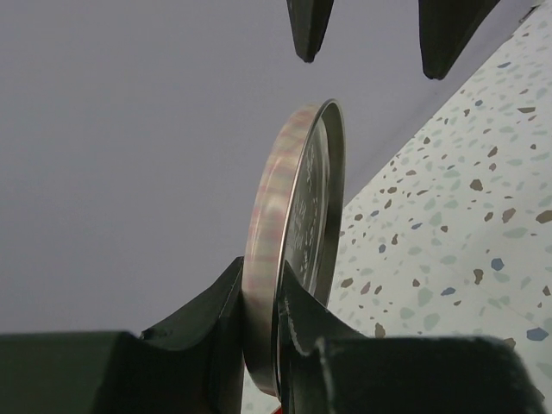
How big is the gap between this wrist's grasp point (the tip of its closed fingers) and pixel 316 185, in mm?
68

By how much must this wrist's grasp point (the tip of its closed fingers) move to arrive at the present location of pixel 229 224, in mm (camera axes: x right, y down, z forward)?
(-85, 3, 460)

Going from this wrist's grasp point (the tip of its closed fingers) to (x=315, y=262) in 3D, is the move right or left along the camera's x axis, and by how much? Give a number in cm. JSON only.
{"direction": "right", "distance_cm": 2.9}

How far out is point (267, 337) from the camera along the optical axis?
0.344ft

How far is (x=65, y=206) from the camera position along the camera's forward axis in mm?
521

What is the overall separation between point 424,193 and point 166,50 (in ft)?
1.43

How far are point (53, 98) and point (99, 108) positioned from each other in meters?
0.06

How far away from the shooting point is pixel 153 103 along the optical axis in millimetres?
509

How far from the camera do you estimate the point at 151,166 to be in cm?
53.8

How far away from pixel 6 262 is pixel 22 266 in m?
0.02

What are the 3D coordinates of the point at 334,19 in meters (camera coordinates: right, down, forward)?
(0.086, -0.309, 0.542)

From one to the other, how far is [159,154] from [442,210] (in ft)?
1.41

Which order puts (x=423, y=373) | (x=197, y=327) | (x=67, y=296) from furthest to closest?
(x=67, y=296)
(x=197, y=327)
(x=423, y=373)

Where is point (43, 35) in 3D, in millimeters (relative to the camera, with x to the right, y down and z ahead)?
(-317, -232, 444)

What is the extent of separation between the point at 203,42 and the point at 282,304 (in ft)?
1.66

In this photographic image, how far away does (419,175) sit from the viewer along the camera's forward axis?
530mm

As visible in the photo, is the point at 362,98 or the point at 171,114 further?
the point at 362,98

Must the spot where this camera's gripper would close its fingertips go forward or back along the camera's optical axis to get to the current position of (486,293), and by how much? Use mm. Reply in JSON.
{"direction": "forward", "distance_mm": 189}

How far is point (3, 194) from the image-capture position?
49.2cm

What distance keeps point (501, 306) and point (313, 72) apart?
17.03 inches

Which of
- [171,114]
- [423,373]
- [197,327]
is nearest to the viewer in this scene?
[423,373]

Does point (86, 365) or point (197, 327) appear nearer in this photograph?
point (86, 365)

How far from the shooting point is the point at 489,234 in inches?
14.87

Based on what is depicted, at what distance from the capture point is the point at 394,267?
44.4 cm

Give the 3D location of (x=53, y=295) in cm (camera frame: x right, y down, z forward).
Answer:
(-38.6, 14.5, 56.2)

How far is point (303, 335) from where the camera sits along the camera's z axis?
69 mm

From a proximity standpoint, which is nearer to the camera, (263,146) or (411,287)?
(411,287)
